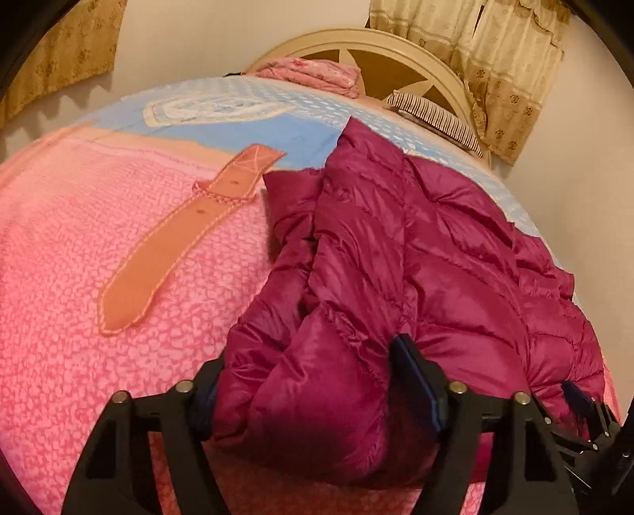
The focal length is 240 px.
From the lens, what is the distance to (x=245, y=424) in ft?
0.220

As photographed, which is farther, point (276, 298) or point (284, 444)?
point (276, 298)

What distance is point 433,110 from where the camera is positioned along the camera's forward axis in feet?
3.448

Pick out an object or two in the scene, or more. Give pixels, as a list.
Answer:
- bed [99, 317]

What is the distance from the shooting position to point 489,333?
0.366ft

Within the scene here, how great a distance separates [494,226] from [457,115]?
1634 mm

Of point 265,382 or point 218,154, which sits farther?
point 218,154

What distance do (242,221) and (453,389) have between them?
0.167 metres

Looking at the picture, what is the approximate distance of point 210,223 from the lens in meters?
0.163

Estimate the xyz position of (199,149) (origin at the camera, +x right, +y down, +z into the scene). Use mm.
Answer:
(-144, -149, 242)

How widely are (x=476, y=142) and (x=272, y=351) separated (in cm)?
158.3

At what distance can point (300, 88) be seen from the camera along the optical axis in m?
0.842

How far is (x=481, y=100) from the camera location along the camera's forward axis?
1086 mm

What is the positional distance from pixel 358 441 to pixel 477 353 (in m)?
0.078

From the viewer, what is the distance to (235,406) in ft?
0.229

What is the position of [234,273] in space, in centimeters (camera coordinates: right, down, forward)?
(-5.0, 0.1, 13.9)

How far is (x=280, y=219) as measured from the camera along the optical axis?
15.0 cm

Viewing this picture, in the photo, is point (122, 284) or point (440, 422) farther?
point (122, 284)
